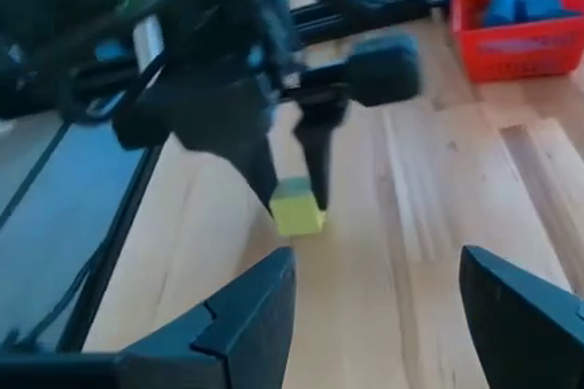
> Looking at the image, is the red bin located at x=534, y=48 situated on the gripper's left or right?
right
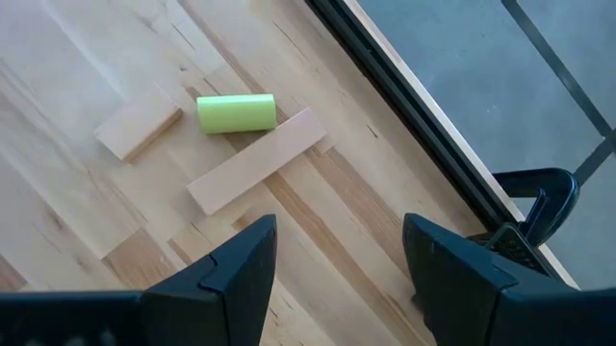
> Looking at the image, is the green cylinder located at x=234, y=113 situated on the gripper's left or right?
left
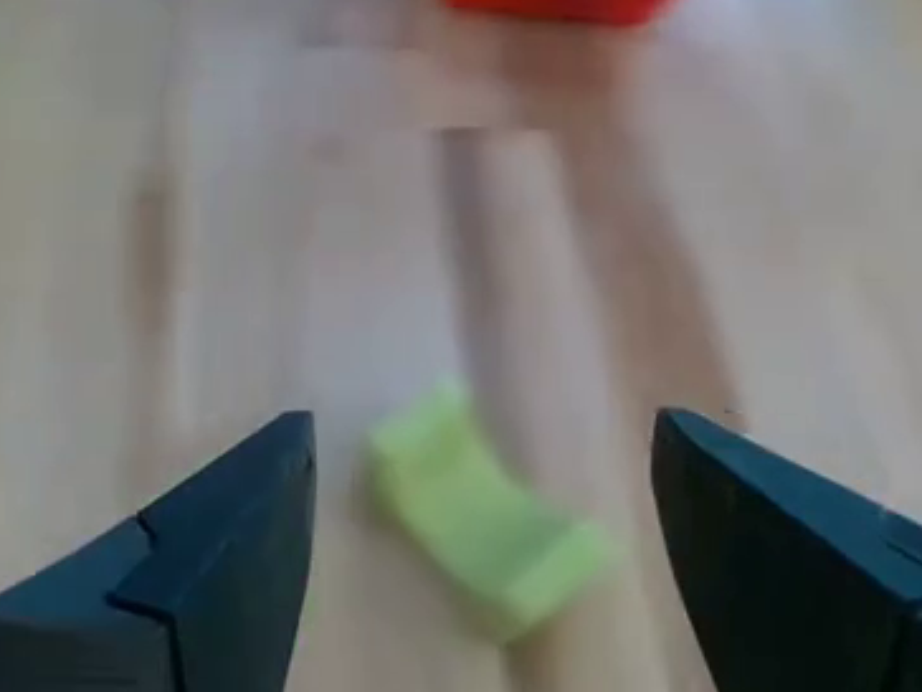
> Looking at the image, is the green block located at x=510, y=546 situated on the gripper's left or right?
right
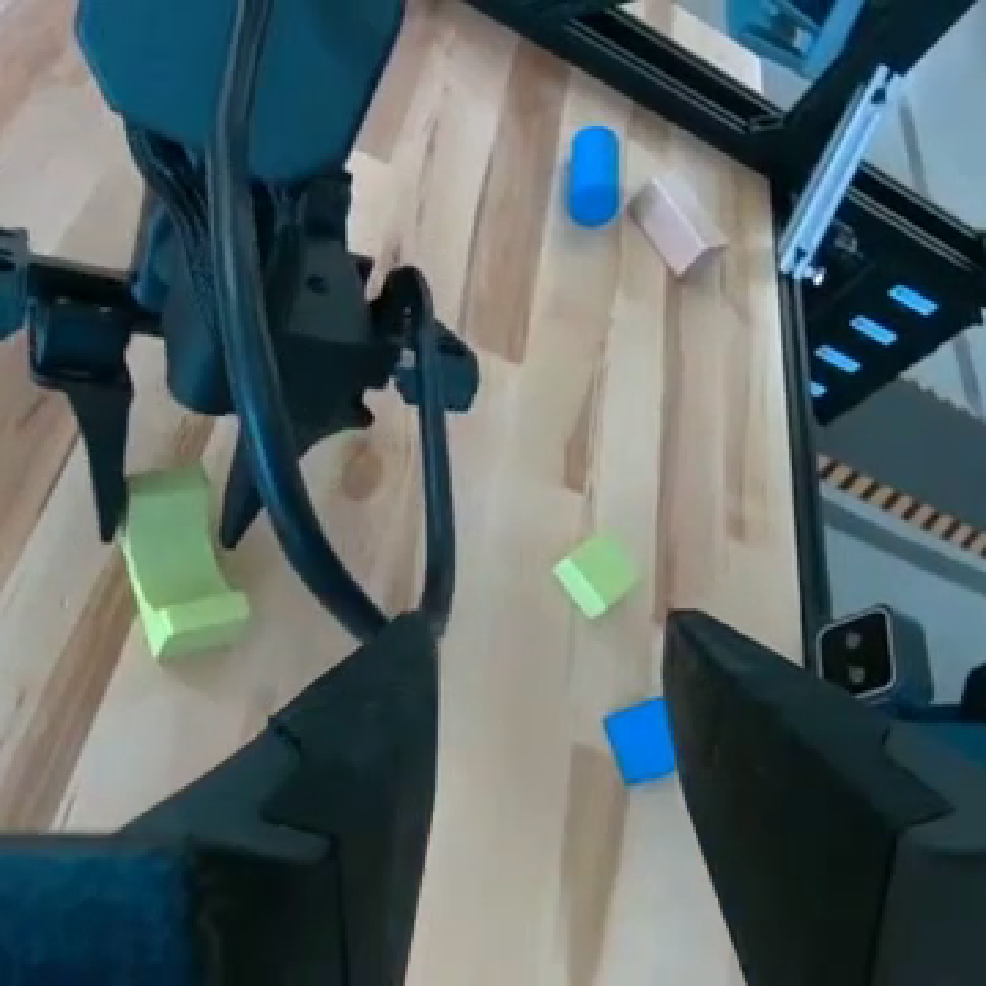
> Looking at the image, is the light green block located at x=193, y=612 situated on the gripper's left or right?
left
